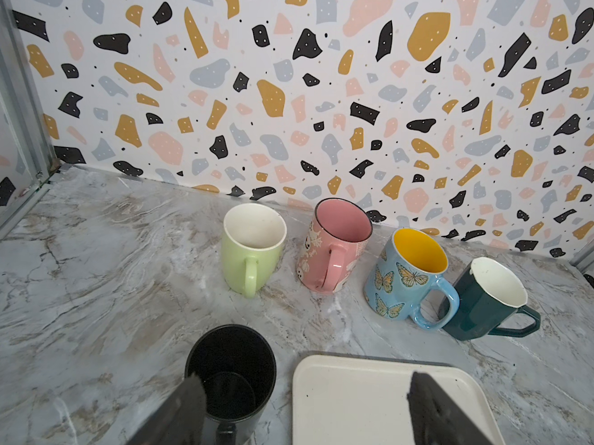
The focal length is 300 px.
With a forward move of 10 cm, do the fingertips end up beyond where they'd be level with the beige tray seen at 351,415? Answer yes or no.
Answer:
No
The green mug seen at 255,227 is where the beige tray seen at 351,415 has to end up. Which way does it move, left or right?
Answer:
Left
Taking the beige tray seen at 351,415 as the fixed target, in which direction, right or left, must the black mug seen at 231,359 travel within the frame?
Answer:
Right
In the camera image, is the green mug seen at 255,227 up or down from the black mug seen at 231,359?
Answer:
Up
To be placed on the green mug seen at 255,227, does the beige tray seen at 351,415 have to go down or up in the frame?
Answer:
Up
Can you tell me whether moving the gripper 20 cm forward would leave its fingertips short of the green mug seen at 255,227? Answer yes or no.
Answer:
Yes
